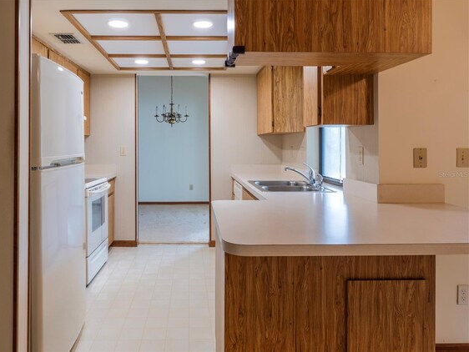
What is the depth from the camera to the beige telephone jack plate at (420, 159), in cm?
195.0
